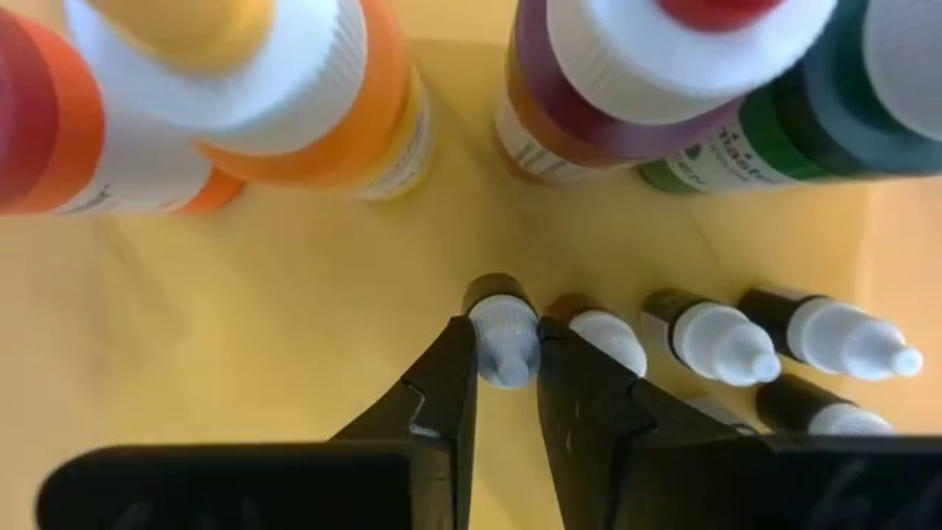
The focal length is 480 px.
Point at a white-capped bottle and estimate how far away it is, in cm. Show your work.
Location: (822, 330)
Endpoints: (739, 303), (920, 368)
Size in the image = √((920 - 739)² + (368 - 303)²) = 192 px
True size ≈ 4.7 cm
Distance from the camera = focal length · true size / size in the image = 480 · 4.7 / 192 = 11.8 cm
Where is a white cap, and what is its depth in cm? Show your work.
Location: (502, 315)
Endpoints: (498, 294), (515, 387)
Size in the image = √((515 - 498)² + (387 - 294)²) = 95 px
True size ≈ 2.1 cm
Distance from the camera = focal length · true size / size in the image = 480 · 2.1 / 95 = 10.6 cm
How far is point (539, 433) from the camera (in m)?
0.151
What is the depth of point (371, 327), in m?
0.147
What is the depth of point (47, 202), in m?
0.081
